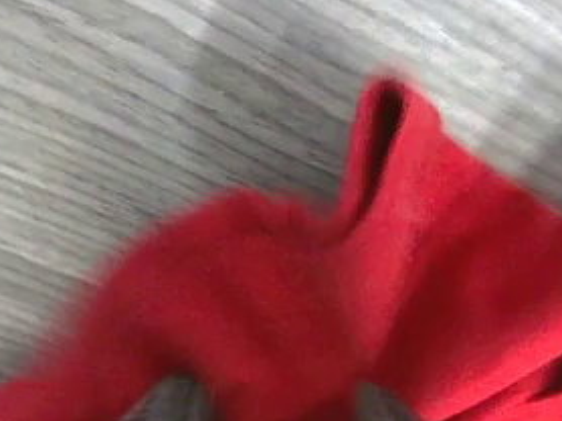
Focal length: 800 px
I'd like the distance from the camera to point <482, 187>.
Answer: 14.5 centimetres.
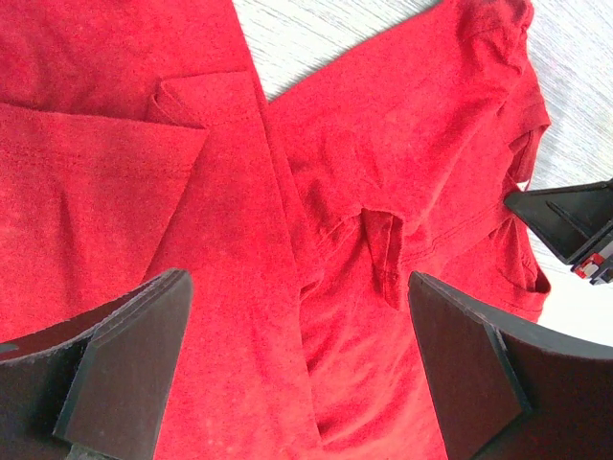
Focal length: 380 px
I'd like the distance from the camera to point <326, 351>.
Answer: 26.7 centimetres.
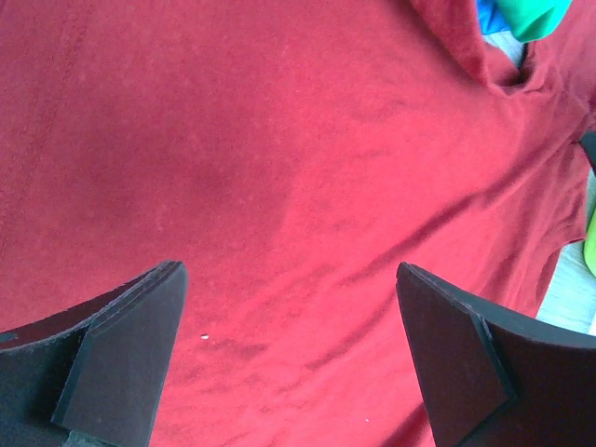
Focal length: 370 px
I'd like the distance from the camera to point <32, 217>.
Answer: 14.9 centimetres.
